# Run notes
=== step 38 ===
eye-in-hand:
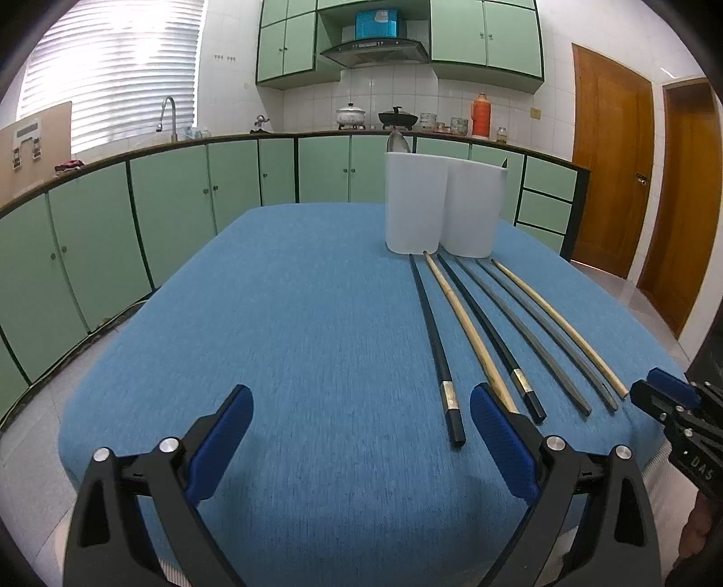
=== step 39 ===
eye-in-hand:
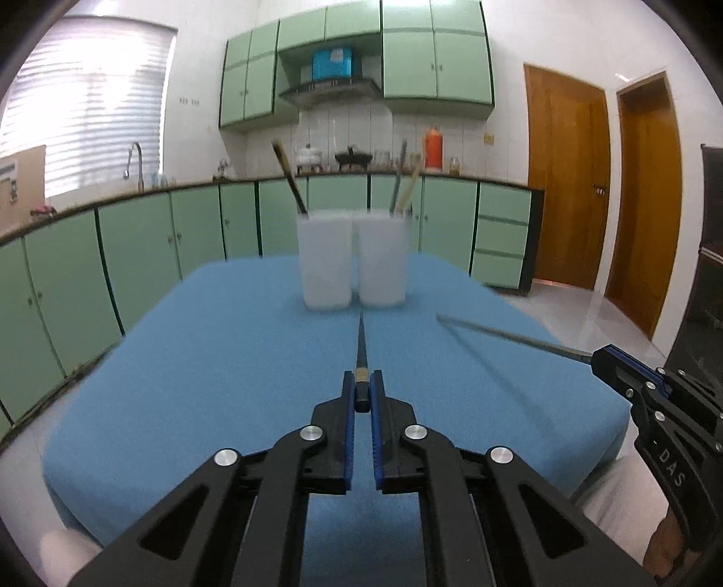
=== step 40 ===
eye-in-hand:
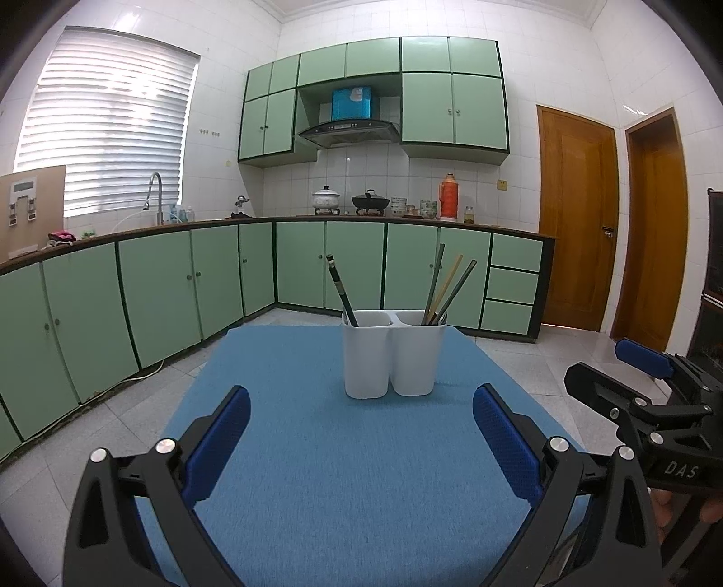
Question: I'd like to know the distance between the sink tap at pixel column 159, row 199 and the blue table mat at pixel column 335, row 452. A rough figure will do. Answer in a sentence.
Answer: The blue table mat at pixel column 335, row 452 lies at a distance from the sink tap at pixel column 159, row 199 of about 194 centimeters.

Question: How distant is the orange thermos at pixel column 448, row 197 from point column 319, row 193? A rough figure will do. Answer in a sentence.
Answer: distance from point column 319, row 193 to the orange thermos at pixel column 448, row 197 is roughly 104 centimeters

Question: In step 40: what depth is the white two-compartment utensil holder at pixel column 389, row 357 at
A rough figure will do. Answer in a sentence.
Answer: From the lens, the white two-compartment utensil holder at pixel column 389, row 357 is about 40 centimeters away.

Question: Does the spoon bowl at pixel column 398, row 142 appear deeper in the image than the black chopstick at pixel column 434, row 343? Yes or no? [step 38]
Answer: yes

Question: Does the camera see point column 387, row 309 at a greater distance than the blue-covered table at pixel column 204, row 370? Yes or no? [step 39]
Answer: yes

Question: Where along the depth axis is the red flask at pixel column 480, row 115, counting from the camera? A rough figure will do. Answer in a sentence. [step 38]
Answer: In camera coordinates, the red flask at pixel column 480, row 115 has a depth of 132 centimeters.

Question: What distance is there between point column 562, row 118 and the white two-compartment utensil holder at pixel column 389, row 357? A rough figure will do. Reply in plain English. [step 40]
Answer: Straight-line distance, point column 562, row 118 to the white two-compartment utensil holder at pixel column 389, row 357: 273 centimeters.

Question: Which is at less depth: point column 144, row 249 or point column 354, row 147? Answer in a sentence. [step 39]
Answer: Of point column 144, row 249 and point column 354, row 147, the shallower in depth is point column 144, row 249.

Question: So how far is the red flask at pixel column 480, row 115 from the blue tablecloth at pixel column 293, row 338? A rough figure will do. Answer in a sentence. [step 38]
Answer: A string stretched from the red flask at pixel column 480, row 115 to the blue tablecloth at pixel column 293, row 338 would measure 186 centimeters.

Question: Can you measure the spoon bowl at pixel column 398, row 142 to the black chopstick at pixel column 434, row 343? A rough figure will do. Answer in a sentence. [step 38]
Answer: Measured point to point, the spoon bowl at pixel column 398, row 142 and the black chopstick at pixel column 434, row 343 are 24 centimeters apart.

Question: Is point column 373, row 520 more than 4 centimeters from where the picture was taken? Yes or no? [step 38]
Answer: yes

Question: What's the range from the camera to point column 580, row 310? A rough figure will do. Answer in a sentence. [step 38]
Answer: Relative to the camera, point column 580, row 310 sits at a depth of 24 centimeters.

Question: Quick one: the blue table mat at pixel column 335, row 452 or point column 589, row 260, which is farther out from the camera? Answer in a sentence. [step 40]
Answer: Out of point column 589, row 260 and the blue table mat at pixel column 335, row 452, the one further from the camera is point column 589, row 260.

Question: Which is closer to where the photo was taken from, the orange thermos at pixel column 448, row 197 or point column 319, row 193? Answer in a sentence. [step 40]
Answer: Of the two, the orange thermos at pixel column 448, row 197 and point column 319, row 193, the one nearest the camera is the orange thermos at pixel column 448, row 197.

